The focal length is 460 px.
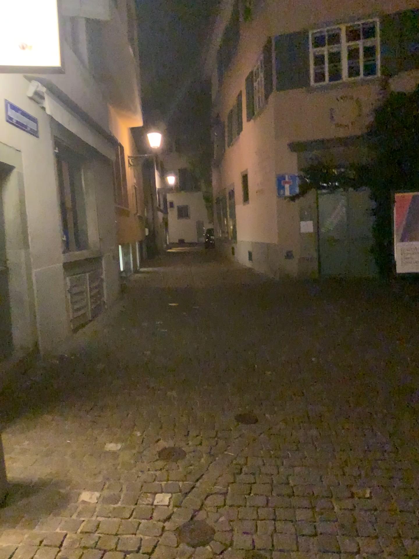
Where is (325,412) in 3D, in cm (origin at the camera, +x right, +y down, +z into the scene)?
(94, 112, 372)

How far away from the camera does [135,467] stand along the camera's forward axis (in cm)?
288

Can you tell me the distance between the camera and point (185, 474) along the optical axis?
2811 mm

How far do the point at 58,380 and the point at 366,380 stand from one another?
2948 mm

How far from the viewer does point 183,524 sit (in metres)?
2.35

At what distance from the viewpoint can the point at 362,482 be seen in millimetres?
2711

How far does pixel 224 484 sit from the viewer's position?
270cm

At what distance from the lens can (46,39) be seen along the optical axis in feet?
11.7

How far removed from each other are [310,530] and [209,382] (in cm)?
220

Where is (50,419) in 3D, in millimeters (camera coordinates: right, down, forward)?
(-1211, 1115, 3545)

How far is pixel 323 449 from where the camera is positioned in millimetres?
3107

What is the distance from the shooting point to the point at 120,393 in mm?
4113

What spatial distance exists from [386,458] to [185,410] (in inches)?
60.9

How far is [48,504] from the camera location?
250 centimetres

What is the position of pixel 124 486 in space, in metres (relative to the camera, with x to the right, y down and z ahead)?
(-0.48, 1.23, 2.67)
